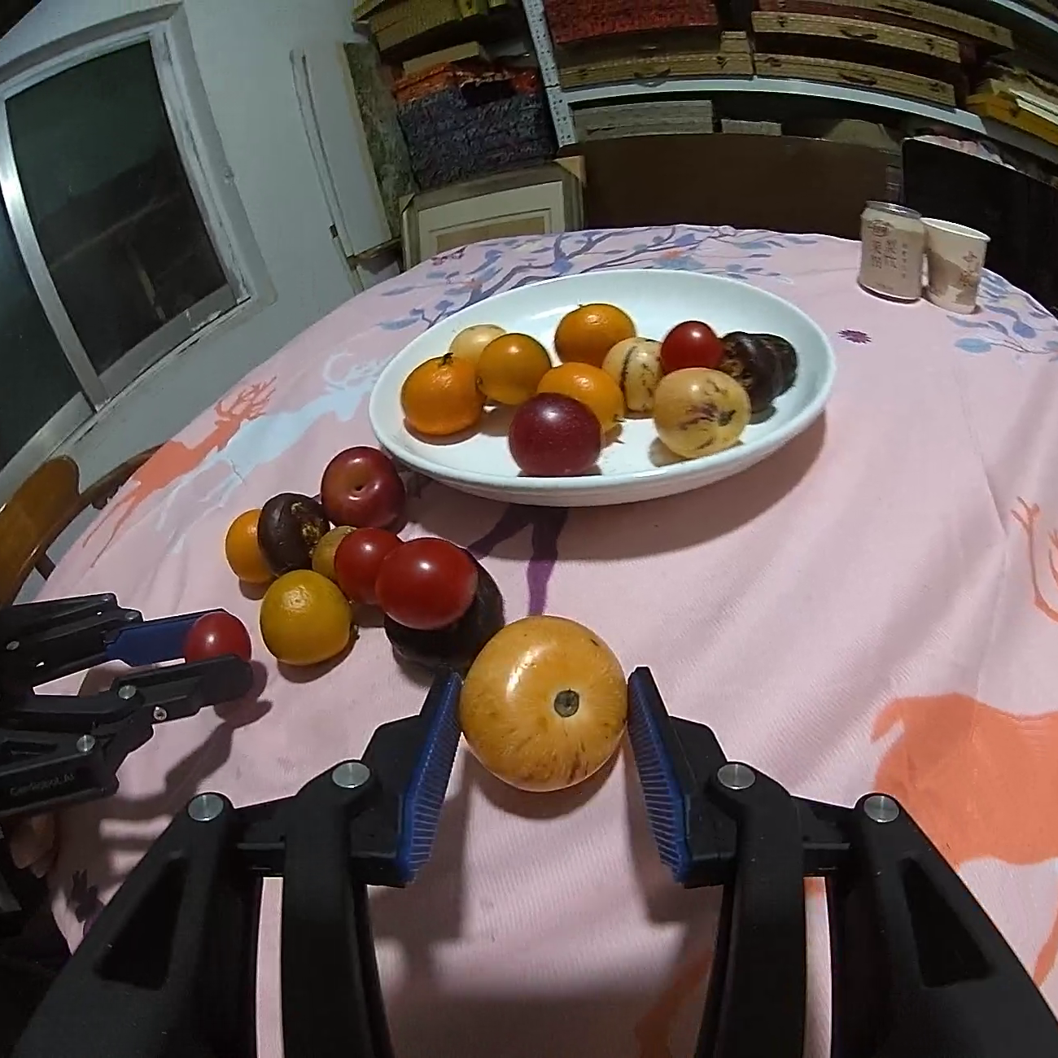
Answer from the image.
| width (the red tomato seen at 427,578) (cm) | 3.1 |
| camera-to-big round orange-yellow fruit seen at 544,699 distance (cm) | 11.2 |
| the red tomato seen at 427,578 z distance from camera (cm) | 14.6 |
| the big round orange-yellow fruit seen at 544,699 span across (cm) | 4.1 |
